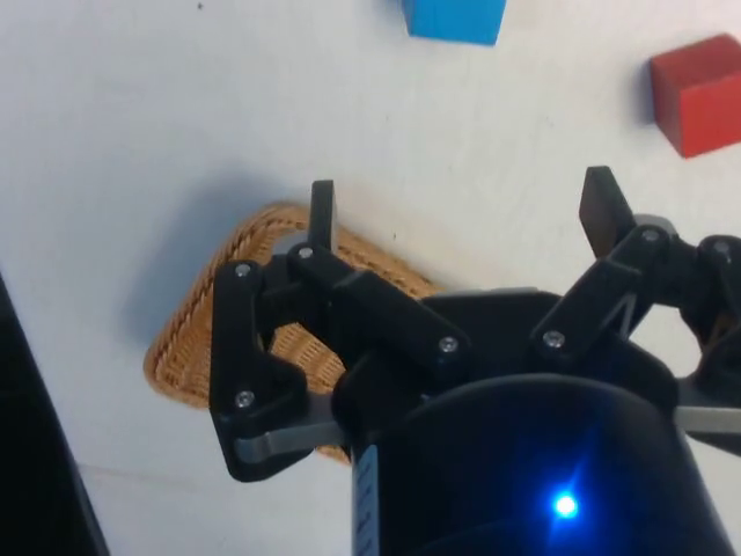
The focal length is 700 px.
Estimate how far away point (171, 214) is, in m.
0.508
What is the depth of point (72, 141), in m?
0.468
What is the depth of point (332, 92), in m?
0.454
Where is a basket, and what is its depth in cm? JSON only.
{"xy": [190, 348], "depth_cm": 54.5}
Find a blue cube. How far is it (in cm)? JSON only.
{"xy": [454, 19], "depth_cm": 37.5}
